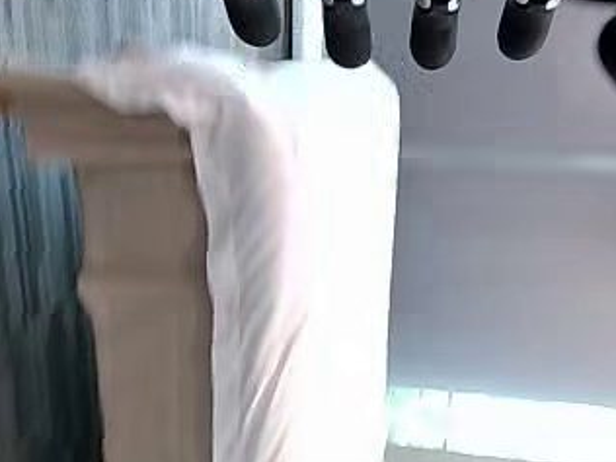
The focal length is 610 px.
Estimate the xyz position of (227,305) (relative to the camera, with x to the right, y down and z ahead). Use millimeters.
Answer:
(-98, 93, 830)

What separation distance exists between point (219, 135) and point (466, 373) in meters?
1.62

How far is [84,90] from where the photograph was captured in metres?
0.80

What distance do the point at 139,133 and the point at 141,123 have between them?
1.2cm

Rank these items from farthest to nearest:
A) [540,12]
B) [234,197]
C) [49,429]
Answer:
[49,429]
[234,197]
[540,12]

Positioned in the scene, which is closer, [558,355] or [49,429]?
[49,429]

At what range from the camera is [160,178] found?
2.674ft

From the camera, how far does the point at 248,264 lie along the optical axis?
0.81m

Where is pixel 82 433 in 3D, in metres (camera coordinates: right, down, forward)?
(-0.400, 0.372, 1.286)

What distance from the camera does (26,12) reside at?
1037 mm

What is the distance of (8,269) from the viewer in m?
1.07

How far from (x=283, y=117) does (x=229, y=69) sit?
0.10 meters

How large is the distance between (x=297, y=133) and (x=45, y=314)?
1.969 ft

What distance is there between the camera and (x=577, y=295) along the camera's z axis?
77.10 inches

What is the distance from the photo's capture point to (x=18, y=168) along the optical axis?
1060 mm

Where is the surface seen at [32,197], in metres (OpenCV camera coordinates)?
(-0.423, -0.057, 1.094)

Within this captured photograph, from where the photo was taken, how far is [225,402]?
86.6cm

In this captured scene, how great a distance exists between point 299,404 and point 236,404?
0.09 metres

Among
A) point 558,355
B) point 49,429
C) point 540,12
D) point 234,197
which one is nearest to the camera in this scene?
point 540,12

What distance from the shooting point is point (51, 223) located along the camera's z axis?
114.4 centimetres

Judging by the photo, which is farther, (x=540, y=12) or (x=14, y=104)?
(x=14, y=104)

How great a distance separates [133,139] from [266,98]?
163mm
